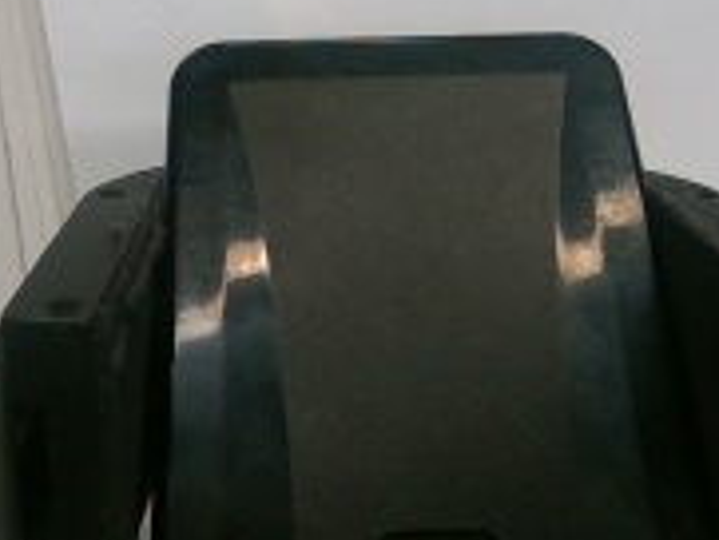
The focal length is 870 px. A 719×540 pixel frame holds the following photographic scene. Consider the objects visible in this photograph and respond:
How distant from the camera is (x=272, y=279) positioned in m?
0.085

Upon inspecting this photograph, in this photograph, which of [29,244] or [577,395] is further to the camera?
[29,244]

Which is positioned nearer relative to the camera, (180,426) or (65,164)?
(180,426)

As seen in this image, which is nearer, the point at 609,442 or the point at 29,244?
the point at 609,442

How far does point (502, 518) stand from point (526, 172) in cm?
3.6

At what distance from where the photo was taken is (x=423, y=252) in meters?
0.087

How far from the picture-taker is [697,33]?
0.200 metres

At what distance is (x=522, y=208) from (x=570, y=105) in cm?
1.5

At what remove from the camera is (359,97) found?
9.4 cm

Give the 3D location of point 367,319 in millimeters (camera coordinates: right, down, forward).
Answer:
(1, 5, 83)

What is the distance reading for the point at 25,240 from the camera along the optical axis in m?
0.145

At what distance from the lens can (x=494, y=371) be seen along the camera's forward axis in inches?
3.23

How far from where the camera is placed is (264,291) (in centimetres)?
8.4

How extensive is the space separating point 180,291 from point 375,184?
23 mm

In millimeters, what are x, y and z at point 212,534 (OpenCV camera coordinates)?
(-13, 22, 74)

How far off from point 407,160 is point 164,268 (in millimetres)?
28

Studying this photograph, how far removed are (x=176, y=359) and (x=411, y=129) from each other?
35mm

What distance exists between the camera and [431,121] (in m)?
0.094

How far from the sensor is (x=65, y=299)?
72mm

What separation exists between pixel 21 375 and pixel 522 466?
0.044 metres

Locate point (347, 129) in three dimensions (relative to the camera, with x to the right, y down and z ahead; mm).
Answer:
(-1, -15, 92)
